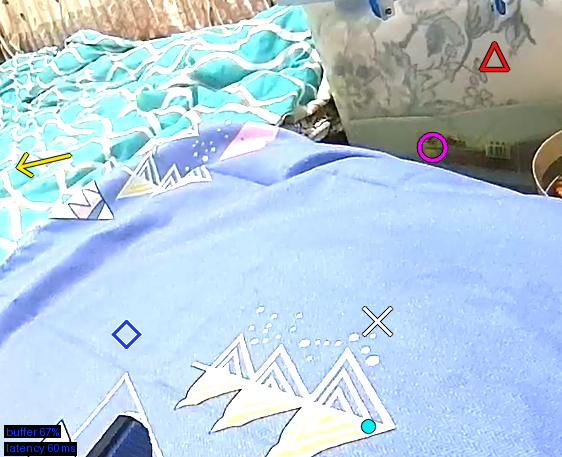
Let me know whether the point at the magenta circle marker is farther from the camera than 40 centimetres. yes
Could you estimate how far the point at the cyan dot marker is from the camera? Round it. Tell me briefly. About 27 centimetres from the camera.
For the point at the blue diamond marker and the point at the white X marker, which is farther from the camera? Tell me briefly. Looks like the point at the blue diamond marker.
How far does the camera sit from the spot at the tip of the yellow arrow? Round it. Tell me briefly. 98 centimetres, roughly.
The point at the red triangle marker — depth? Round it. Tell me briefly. The point at the red triangle marker sits about 53 centimetres away.
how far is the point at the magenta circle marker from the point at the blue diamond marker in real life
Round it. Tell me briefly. Around 45 centimetres, point to point.
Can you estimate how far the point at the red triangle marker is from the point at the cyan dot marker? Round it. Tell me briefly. Just about 44 centimetres.
